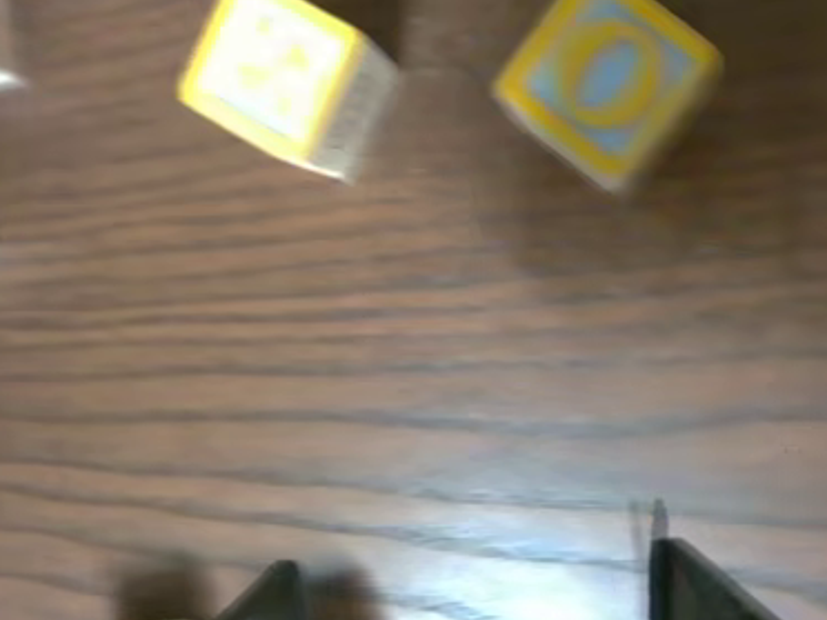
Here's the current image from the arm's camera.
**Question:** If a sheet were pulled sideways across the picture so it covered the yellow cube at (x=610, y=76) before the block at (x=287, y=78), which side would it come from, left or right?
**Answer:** right

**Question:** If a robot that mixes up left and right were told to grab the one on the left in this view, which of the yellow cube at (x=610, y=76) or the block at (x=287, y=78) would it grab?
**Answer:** the yellow cube

